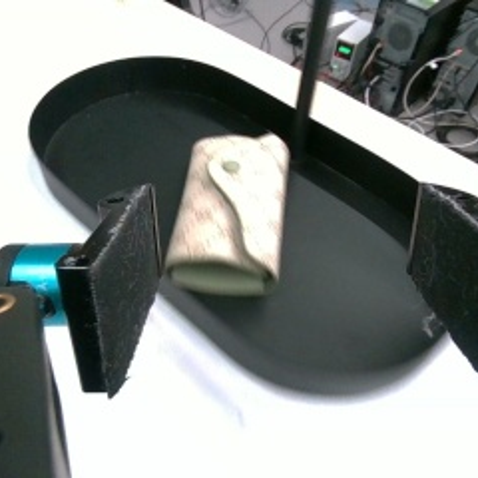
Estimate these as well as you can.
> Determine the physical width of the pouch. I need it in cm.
roughly 5.7 cm
